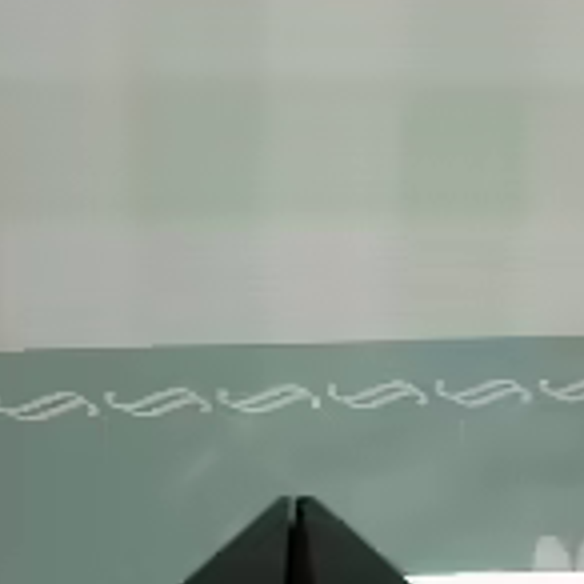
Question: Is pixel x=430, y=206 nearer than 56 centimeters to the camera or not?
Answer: yes

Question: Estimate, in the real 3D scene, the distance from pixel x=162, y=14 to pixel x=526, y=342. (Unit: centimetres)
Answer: about 15.7 centimeters

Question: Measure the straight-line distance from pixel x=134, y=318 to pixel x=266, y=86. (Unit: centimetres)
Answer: about 8.2 centimeters

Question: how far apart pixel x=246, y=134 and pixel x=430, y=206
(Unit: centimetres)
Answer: about 6.3 centimeters

